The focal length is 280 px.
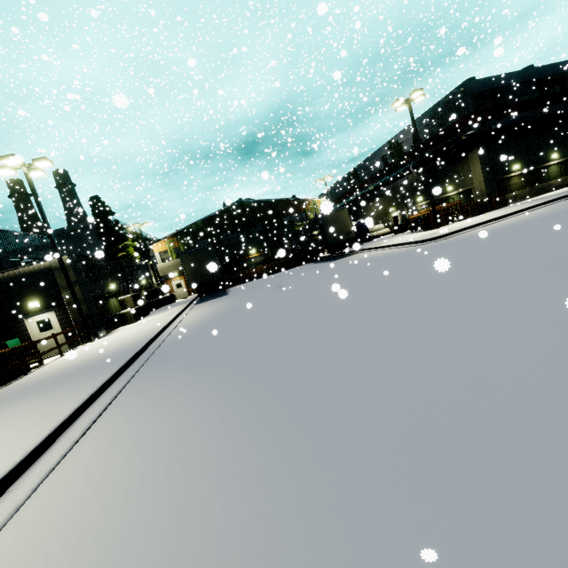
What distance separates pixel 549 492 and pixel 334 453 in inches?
60.5

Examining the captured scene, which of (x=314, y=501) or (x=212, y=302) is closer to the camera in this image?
(x=314, y=501)

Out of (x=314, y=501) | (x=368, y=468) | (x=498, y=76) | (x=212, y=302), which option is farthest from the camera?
(x=498, y=76)

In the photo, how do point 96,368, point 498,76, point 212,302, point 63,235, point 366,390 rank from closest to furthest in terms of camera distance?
point 366,390, point 96,368, point 212,302, point 498,76, point 63,235

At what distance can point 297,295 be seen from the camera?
1229 cm

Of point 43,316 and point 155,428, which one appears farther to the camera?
point 43,316

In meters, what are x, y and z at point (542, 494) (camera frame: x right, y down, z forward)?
(1.67, 1.36, 1.83)

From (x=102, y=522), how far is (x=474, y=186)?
1254 inches

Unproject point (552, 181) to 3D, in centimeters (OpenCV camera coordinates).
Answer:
(2487, -950, 2631)

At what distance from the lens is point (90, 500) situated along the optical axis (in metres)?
3.07

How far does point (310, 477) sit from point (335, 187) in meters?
53.4

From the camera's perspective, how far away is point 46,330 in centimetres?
1580

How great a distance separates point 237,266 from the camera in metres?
38.2

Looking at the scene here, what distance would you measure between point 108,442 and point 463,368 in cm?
506

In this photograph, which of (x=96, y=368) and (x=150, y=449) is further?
(x=96, y=368)

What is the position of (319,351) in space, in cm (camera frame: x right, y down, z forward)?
(68, 126, 534)

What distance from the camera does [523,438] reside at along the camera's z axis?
227 cm

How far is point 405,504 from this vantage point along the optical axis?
6.66 ft

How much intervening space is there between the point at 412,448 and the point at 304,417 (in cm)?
128

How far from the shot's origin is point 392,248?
19.9 meters

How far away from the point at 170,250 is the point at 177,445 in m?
35.6

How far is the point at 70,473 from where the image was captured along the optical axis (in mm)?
3729

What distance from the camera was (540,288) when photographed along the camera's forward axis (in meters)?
5.16
